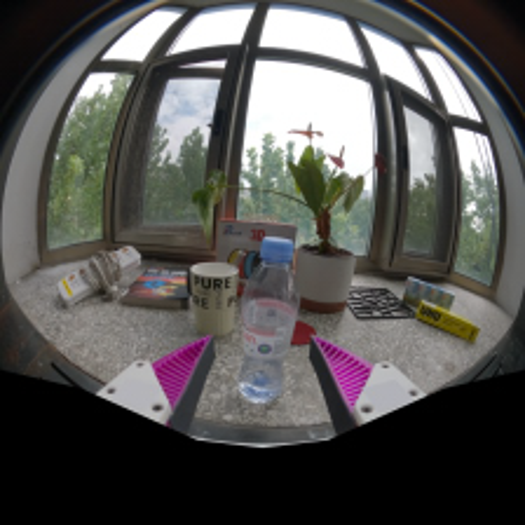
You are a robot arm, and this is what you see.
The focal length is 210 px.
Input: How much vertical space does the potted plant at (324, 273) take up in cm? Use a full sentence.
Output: The potted plant at (324, 273) stands 36 centimeters high.
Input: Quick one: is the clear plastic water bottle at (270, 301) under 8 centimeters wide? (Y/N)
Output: Y
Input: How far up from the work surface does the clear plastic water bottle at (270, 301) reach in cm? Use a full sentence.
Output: In this pose, the height of the clear plastic water bottle at (270, 301) is 21 centimeters.
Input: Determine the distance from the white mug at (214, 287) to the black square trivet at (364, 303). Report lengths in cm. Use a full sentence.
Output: The Euclidean distance from the white mug at (214, 287) to the black square trivet at (364, 303) measures 46 centimeters.
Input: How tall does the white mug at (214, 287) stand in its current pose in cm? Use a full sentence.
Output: The white mug at (214, 287) stands 13 centimeters high.
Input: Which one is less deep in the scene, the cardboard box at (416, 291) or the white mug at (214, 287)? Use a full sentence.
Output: Of the cardboard box at (416, 291) and the white mug at (214, 287), the one in front from the camera's view is the white mug.
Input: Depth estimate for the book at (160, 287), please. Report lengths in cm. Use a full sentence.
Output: Judging by eye, the book at (160, 287) is 52 centimeters from the camera.
